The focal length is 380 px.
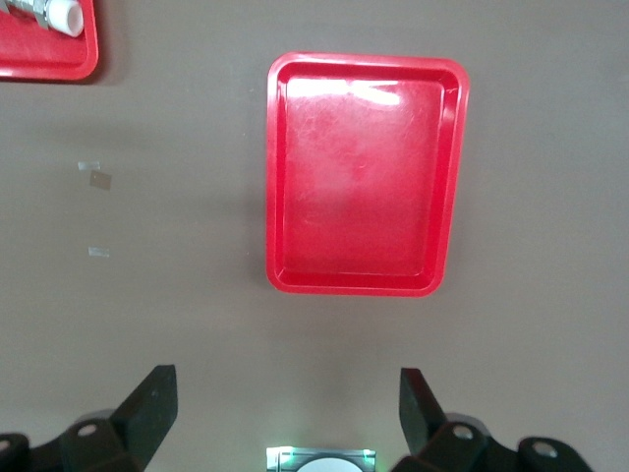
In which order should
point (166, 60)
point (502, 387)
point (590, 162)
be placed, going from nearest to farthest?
1. point (166, 60)
2. point (590, 162)
3. point (502, 387)

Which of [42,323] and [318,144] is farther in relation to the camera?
[42,323]

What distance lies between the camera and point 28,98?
525 mm

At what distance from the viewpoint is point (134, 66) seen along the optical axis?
0.51 metres

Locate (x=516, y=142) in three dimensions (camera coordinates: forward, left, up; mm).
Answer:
(542, -286, 137)

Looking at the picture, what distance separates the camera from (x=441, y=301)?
1.992 ft

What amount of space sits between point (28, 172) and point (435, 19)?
613mm

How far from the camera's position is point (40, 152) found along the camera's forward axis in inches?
21.43

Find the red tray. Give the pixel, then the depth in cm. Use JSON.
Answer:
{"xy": [280, 176], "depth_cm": 53.9}

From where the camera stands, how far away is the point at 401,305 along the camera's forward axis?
60.9 centimetres

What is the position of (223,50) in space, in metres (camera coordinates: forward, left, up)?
(0.510, 0.126, 0.252)

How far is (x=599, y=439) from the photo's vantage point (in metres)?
0.68

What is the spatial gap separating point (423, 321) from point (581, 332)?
10.48 inches

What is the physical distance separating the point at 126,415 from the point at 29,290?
0.63 metres

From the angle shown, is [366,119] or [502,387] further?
[502,387]

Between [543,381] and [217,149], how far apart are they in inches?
25.87

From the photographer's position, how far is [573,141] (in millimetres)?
542

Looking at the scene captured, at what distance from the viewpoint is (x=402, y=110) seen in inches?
20.81
